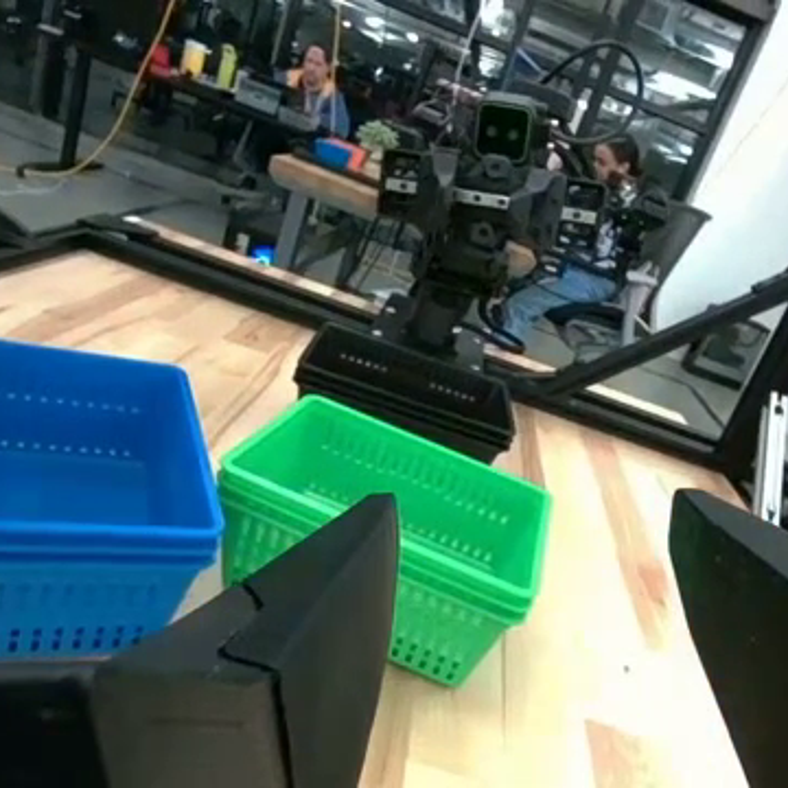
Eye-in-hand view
distance, fingertips to the blue basket at (36, 500) - 31 cm
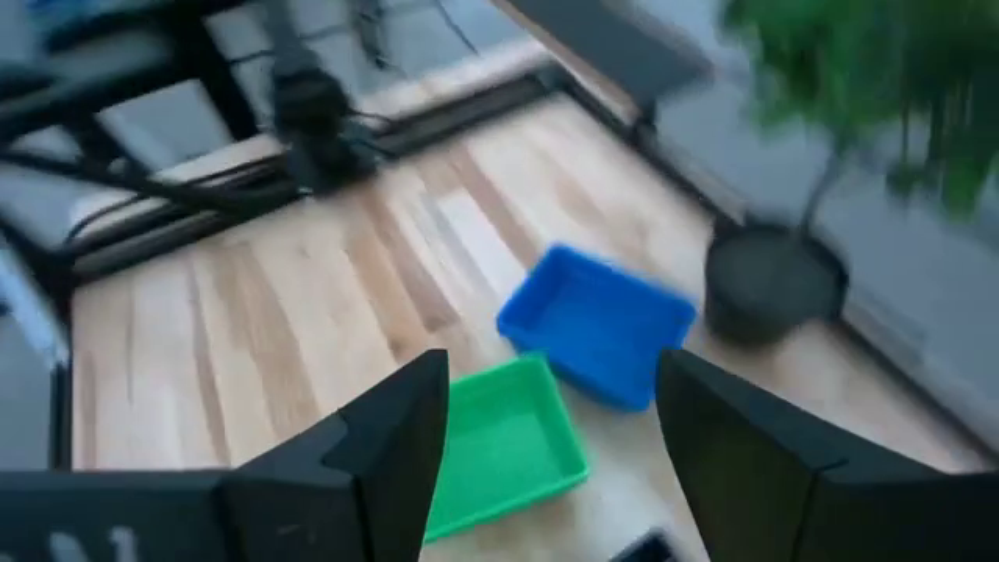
distance, fingertips to the blue basket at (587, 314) - 44 cm
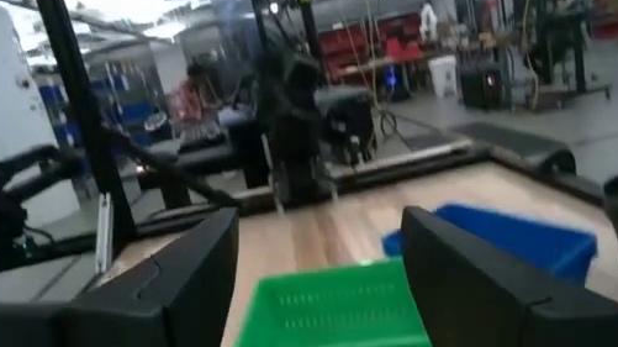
distance, fingertips to the blue basket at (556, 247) - 35 cm
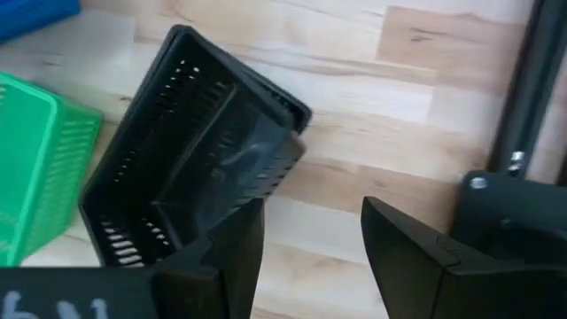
distance, fingertips to the blue basket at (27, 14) - 29 cm
